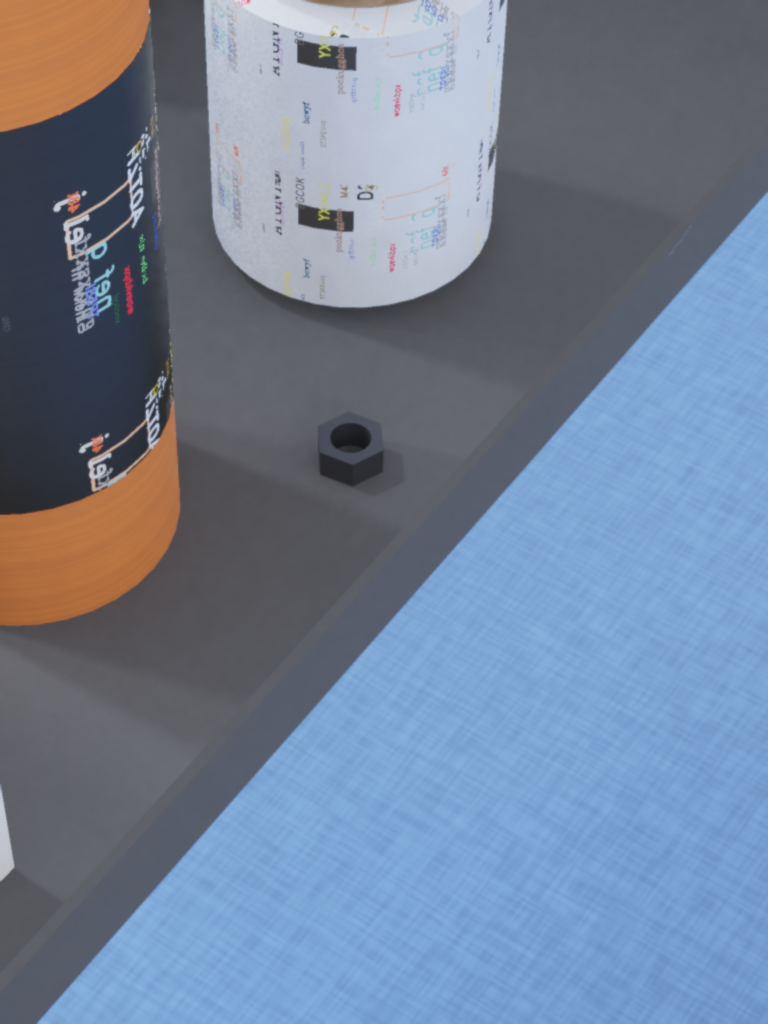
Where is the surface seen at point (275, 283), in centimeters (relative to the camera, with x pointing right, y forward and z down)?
(-2.9, 64.2, -6.1)

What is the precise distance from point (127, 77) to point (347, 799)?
0.909 m

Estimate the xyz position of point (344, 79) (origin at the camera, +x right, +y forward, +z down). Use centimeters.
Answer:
(-1.0, 58.3, -10.5)

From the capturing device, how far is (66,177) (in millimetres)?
478

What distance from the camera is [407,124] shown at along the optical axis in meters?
0.597

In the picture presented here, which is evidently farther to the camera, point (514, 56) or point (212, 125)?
point (514, 56)

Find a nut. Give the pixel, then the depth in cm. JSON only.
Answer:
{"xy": [350, 435], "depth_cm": 61.2}

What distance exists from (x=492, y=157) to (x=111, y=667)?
176 mm

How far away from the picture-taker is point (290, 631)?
57.4 cm

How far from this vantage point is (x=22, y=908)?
20.53 inches

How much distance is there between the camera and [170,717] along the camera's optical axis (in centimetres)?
55.6

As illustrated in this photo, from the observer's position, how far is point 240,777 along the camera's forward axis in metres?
0.573

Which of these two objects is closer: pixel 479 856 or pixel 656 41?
pixel 656 41

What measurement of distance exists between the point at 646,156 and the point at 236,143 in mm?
137

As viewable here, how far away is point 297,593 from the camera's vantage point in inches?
22.91

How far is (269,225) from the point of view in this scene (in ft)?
2.058

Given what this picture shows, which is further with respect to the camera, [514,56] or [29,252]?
[514,56]

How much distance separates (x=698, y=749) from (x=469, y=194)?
797 millimetres
